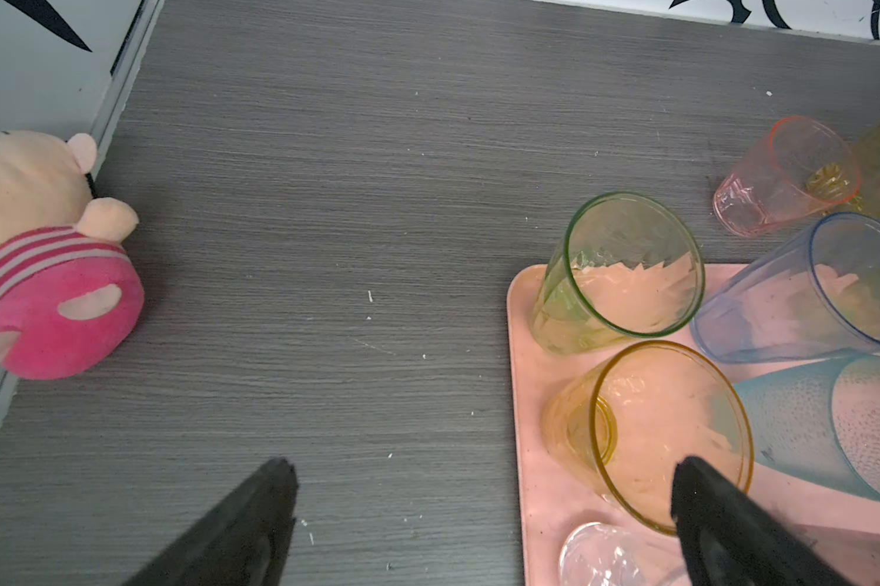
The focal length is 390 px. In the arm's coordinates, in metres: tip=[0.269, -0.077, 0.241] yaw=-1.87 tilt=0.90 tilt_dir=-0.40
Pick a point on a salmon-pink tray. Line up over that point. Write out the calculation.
Salmon-pink tray: pixel (562, 504)
Where the gripper would land: (438, 464)
Error right in the image ≈ 0.094 m
Error up in the image ≈ -0.026 m
Image right, in the arm's axes = (cos(yaw), sin(yaw)) = (cos(-1.87), sin(-1.87)) = (-0.295, -0.956)
Image up, in the arm's axes = (-sin(yaw), cos(yaw)) = (0.956, -0.295)
Move = error right * image right + error up * image up = 0.094 * (-0.295, -0.956) + (-0.026) * (0.956, -0.295) = (-0.053, -0.082) m
New position = tip + move = (0.269, -0.077) + (-0.053, -0.082) = (0.216, -0.159) m
Distance to move = sqrt((-0.053)^2 + (-0.082)^2) = 0.098 m
Already lined up (within 0.02 m)? 0.098 >= 0.02, so no
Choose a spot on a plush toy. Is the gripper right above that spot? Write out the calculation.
Plush toy: pixel (37, 325)
Where the gripper would land: (438, 464)
Error right in the image ≈ -0.249 m
Error up in the image ≈ 0.076 m
Image right, in the arm's axes = (cos(yaw), sin(yaw)) = (cos(-1.87), sin(-1.87)) = (-0.295, -0.956)
Image up, in the arm's axes = (-sin(yaw), cos(yaw)) = (0.956, -0.295)
Move = error right * image right + error up * image up = -0.249 * (-0.295, -0.956) + 0.076 * (0.956, -0.295) = (0.146, 0.216) m
New position = tip + move = (0.269, -0.077) + (0.146, 0.216) = (0.415, 0.139) m
Distance to move = sqrt(0.146^2 + 0.216^2) = 0.261 m
Lined up (within 0.02 m)? 0.261 >= 0.02, so no
